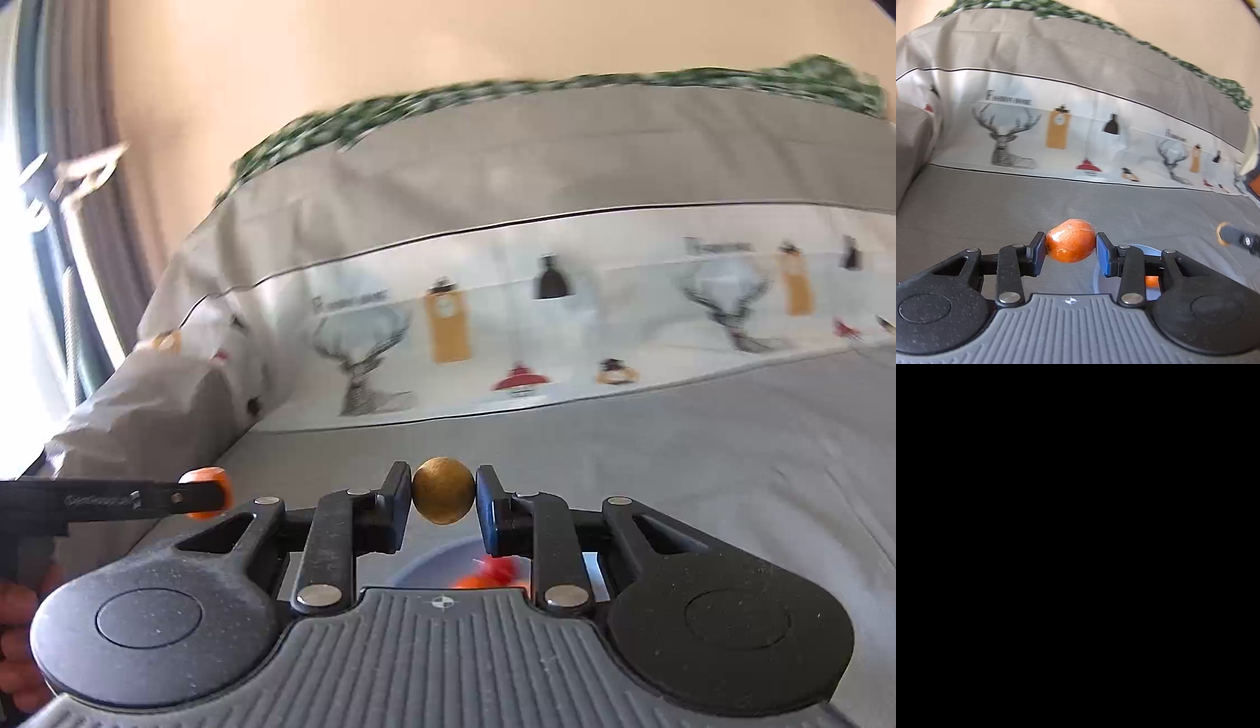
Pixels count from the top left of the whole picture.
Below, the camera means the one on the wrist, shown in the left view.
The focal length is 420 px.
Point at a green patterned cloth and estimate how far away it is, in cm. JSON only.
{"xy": [392, 112], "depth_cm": 64.6}
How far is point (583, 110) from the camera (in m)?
0.54
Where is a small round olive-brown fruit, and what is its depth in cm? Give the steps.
Location: (442, 497)
Edge pixels: (444, 457), (444, 525)
Span in the image = 525 - 457 = 68 px
Actual span ≈ 2.3 cm
Depth = focal length · actual span / span in the image = 420 · 2.3 / 68 = 14.2 cm
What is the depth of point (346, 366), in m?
0.69
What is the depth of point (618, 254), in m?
0.58
